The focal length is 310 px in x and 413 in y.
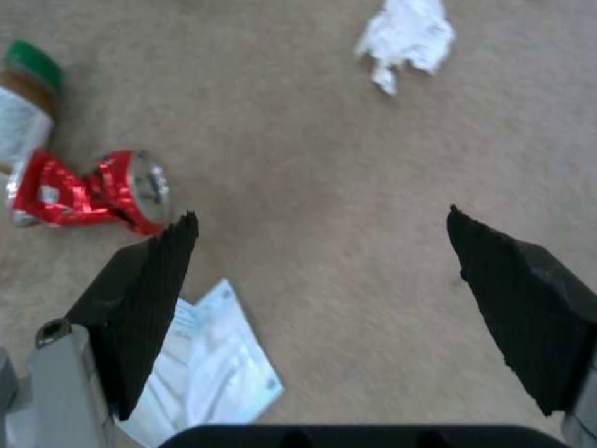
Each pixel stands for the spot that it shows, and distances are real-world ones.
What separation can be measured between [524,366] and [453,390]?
0.225 m

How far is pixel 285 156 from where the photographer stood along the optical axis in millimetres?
312

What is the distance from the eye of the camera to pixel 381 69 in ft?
1.048

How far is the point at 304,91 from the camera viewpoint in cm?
32.5

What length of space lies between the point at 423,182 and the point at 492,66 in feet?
0.445

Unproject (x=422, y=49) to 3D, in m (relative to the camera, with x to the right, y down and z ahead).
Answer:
(0.130, -0.137, 0.319)

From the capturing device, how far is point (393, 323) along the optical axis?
0.287m

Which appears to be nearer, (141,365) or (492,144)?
(141,365)

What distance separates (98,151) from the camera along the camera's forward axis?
0.304 meters

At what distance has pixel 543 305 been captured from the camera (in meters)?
0.079

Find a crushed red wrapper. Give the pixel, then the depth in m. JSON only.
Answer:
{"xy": [91, 189], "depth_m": 0.258}

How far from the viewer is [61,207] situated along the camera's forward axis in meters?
0.262

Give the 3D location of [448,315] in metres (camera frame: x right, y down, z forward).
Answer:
(0.143, 0.065, 0.290)

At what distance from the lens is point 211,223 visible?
297 mm

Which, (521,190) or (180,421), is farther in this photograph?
(521,190)

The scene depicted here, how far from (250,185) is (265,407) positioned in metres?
0.155

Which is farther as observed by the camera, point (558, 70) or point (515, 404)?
point (558, 70)

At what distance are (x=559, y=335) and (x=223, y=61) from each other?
0.328m

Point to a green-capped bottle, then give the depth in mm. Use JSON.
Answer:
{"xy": [24, 105], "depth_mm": 267}
